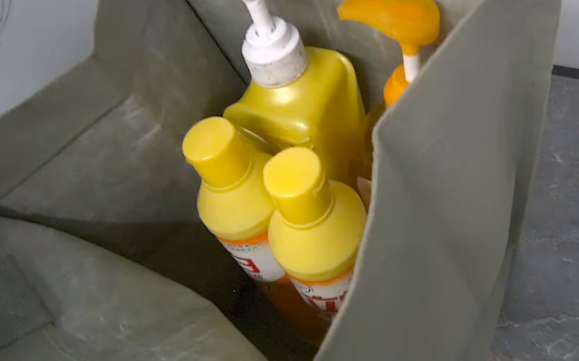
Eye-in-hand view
Query: What depth would a depth sensor at the camera report for point [43, 296]? A rough figure will do. Reply in plain English.
Result: The range from the camera to point [43, 296] is 0.24 m.
Query: Find how much deeper point [514, 348] is than point [233, 183] in this image. A rough figure will do. Reply in plain English.
Result: How much farther point [514, 348] is than point [233, 183] from the camera: 0.10 m.
Query: From the camera's point of view, which is nearer: point [544, 22] or point [227, 226]? Reply in plain English.
Result: Between point [544, 22] and point [227, 226], the one that comes first in depth is point [544, 22].
